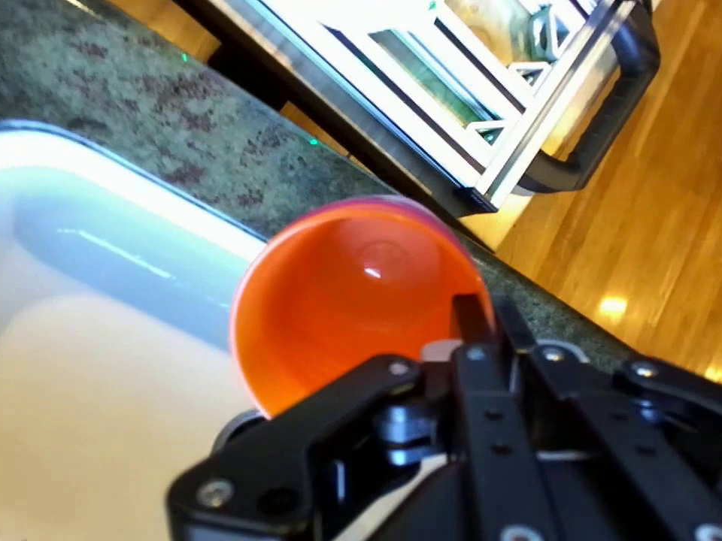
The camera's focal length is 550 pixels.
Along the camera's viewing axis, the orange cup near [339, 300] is 21.1cm out.
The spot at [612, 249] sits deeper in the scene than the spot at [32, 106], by 115.7cm.
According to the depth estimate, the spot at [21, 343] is 54.7cm from the camera.
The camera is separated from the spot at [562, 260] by 146.2cm.
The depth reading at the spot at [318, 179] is 42.3cm.
